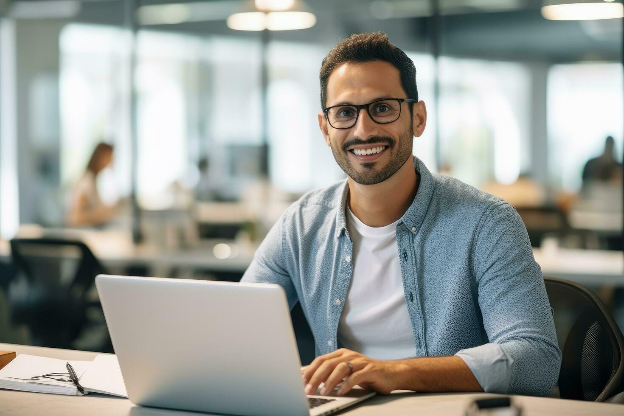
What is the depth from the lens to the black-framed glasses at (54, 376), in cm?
201.8
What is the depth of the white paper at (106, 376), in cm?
202.4
